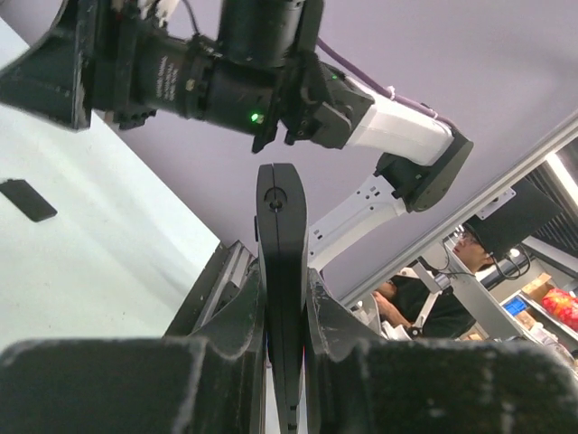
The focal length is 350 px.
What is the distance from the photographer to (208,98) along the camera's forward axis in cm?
27.6

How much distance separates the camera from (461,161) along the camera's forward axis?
47.1 centimetres

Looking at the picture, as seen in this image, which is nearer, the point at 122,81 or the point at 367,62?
the point at 122,81

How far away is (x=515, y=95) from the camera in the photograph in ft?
2.511

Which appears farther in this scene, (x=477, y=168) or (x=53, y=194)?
(x=477, y=168)

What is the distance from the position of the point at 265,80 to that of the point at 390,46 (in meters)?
0.578

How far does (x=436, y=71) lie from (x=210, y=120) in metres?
0.641

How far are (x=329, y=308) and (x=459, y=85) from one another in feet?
2.663

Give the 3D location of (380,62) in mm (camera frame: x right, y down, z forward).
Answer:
(188, -334, 747)

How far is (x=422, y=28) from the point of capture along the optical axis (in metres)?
0.728

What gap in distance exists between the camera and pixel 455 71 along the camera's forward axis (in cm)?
75.2

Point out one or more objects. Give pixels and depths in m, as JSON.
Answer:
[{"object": "remote control", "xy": [282, 244], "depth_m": 0.091}, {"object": "green lamp", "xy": [257, 117], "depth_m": 0.285}]

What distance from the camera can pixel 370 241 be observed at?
0.861m

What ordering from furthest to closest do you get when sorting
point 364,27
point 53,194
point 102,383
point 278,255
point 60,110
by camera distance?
point 364,27
point 53,194
point 60,110
point 278,255
point 102,383

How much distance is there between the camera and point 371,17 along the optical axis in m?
0.722

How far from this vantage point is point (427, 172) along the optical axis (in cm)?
47.7

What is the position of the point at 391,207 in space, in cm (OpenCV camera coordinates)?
(14.3, -1.8, 50.7)

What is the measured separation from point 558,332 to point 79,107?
4138 mm
